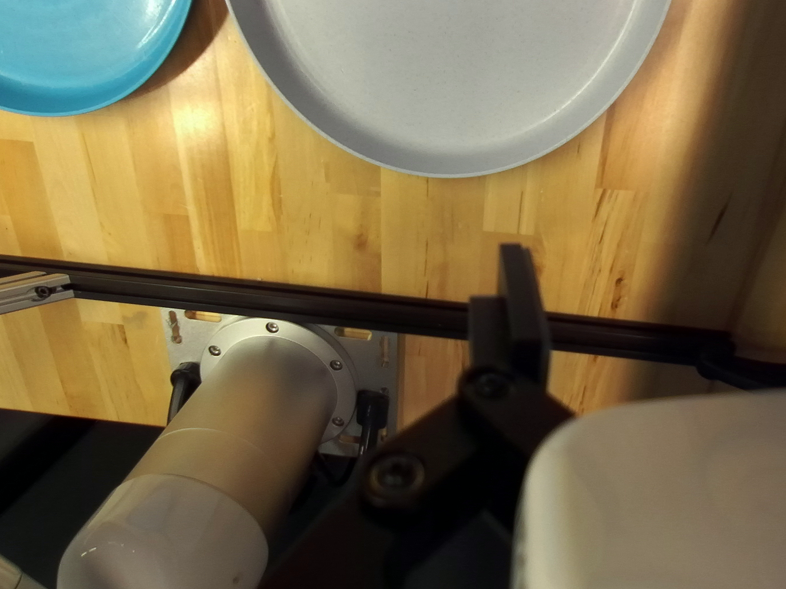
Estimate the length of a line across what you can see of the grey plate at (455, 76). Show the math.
Physical span ≈ 21.5 cm
Opposite edges: (265, 74), (634, 74)
Apparent span = 634 − 265 = 369 px
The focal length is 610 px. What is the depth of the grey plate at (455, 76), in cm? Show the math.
Distance from the camera = focal length × physical span / apparent span = 610 × 21.5 / 369 = 35.5 cm
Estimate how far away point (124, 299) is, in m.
0.455
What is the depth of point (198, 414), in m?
0.375
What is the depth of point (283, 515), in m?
0.370
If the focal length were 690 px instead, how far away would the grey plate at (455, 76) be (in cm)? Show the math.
Distance from the camera = focal length × physical span / apparent span = 690 × 21.5 / 369 = 40.2 cm
